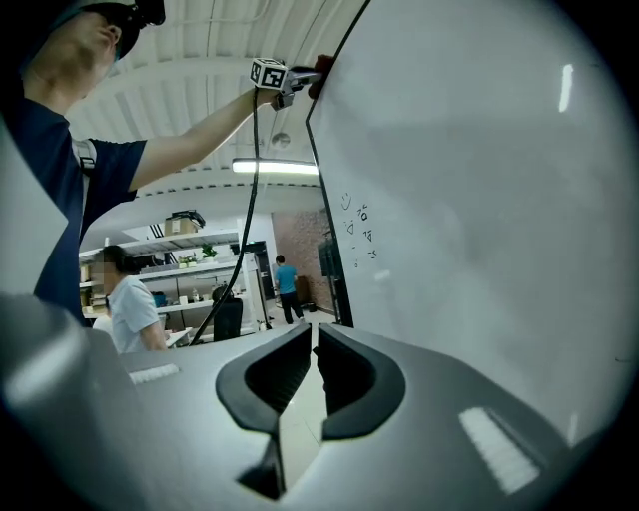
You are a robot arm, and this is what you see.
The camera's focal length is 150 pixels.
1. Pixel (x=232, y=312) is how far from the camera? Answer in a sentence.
The camera sees pixel (x=232, y=312) at a depth of 1.23 meters.
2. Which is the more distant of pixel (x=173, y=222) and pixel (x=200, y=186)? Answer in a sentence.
From the camera's viewpoint, the farther of pixel (x=173, y=222) and pixel (x=200, y=186) is pixel (x=200, y=186).
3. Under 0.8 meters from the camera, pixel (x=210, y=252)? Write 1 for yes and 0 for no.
0
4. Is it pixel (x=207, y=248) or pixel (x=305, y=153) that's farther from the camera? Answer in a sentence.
Checking pixel (x=207, y=248) against pixel (x=305, y=153), the farther from the camera turns out to be pixel (x=305, y=153).
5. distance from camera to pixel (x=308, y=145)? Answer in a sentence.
The range from the camera to pixel (x=308, y=145) is 1.77 meters.
